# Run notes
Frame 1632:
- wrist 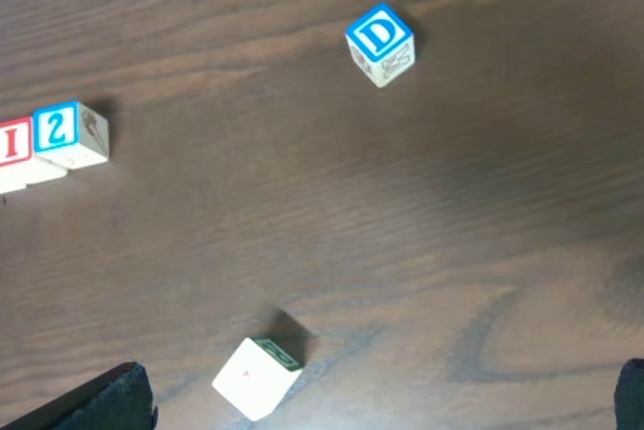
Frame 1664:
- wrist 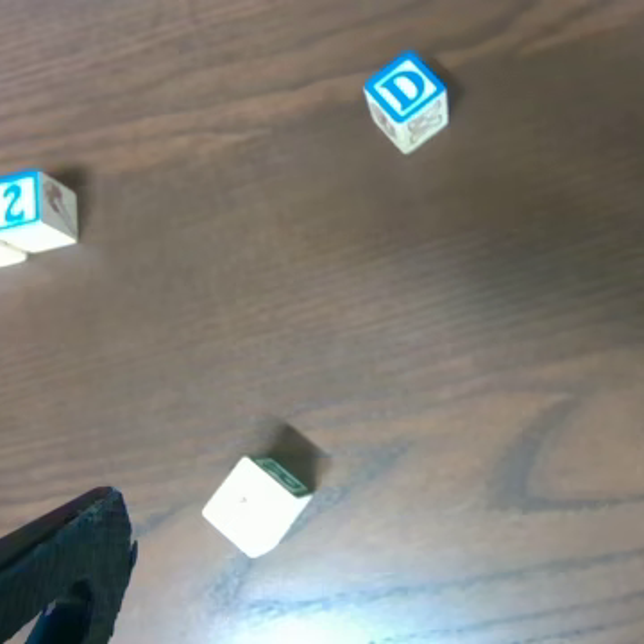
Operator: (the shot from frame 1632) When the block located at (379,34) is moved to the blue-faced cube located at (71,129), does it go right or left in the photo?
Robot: left
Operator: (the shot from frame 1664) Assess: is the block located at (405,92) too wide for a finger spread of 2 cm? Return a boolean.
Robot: true
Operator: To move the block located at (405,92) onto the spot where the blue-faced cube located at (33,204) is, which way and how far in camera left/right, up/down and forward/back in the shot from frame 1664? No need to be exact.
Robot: left: 18 cm; down: 5 cm; forward: 1 cm
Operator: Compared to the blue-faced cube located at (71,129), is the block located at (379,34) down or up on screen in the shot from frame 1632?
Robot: up
